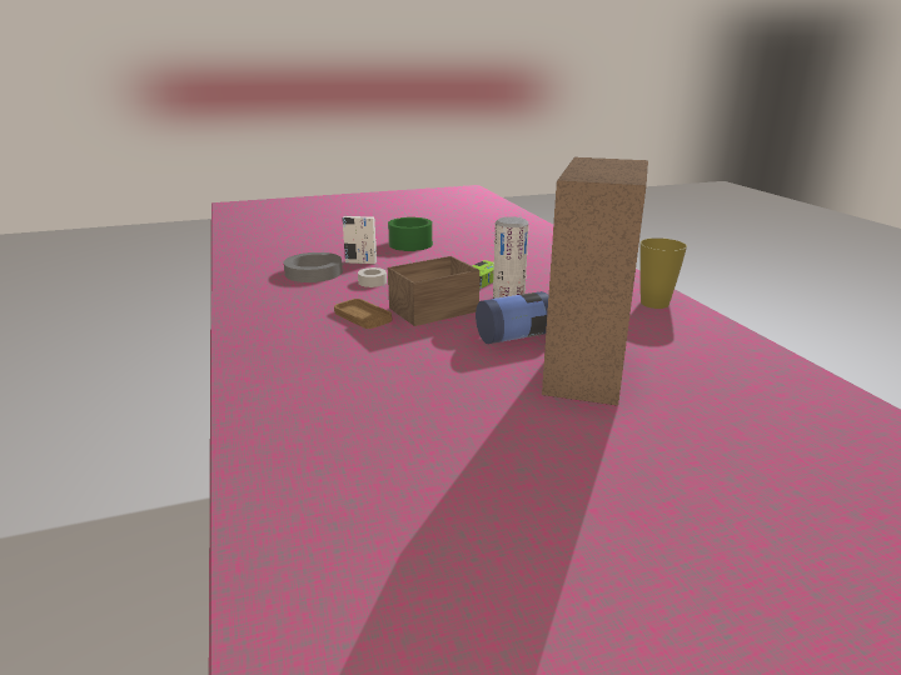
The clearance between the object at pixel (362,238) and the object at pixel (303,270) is 1.0 in.
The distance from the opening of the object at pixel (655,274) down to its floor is 3.7 in.
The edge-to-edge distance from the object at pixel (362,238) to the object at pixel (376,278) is 3.0 in.
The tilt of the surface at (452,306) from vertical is 0 degrees.
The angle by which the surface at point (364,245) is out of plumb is 0 degrees.
